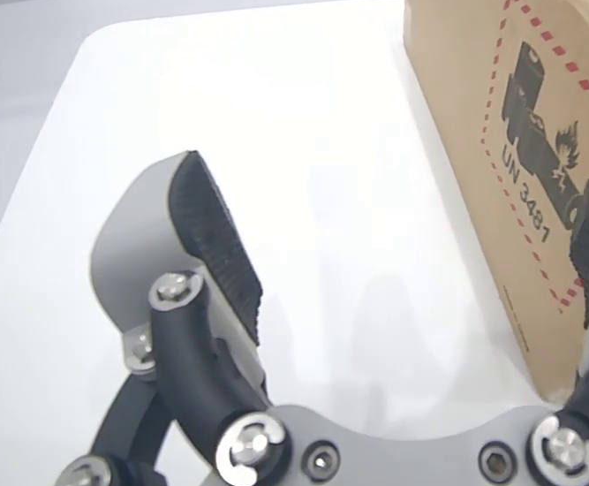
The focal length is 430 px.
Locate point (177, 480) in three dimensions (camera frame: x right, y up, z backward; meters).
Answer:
(-0.048, -0.101, -0.216)

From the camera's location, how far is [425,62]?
277 mm

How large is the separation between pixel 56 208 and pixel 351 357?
0.214 meters

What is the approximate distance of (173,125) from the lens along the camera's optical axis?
0.335 meters

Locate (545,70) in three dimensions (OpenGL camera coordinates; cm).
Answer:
(8.2, 5.6, -11.9)

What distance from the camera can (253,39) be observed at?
379 mm

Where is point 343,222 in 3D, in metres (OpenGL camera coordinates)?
(0.030, 0.012, -0.267)

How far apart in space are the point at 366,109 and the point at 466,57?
12.6 cm

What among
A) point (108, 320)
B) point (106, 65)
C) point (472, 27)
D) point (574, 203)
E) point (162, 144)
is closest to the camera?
point (574, 203)

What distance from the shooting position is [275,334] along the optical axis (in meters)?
0.241

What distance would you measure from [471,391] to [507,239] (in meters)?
0.077

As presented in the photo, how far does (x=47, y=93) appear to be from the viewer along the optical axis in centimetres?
137.3

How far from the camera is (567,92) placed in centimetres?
11.0

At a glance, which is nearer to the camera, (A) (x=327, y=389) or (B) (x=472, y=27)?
(B) (x=472, y=27)

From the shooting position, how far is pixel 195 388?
0.264 ft

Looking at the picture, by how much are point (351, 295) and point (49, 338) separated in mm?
158

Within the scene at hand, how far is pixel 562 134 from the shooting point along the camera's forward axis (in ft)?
0.387

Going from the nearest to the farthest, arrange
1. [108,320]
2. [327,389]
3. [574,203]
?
[574,203] → [327,389] → [108,320]

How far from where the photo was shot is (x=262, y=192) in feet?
0.949

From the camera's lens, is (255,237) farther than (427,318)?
Yes

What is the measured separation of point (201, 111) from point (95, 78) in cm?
10.9

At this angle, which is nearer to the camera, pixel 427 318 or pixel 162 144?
pixel 427 318
